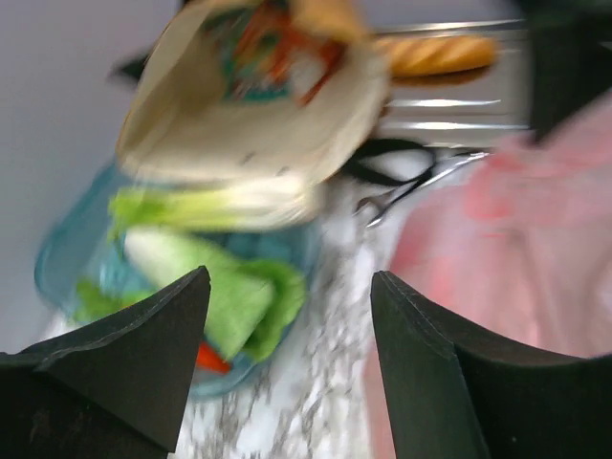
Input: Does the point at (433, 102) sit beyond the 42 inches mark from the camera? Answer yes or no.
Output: no
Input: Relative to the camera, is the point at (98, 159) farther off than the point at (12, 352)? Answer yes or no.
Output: yes
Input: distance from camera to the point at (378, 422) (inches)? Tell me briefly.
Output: 15.4 inches from the camera.
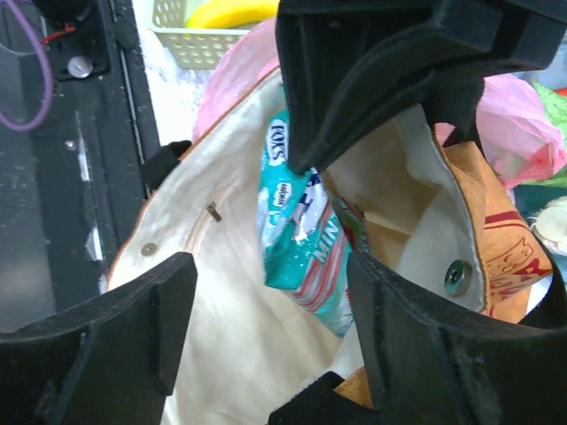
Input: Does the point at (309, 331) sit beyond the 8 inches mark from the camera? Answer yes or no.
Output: yes
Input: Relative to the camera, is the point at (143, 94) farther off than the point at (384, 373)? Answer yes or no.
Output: yes
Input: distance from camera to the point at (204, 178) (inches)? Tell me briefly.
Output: 11.4 inches from the camera.
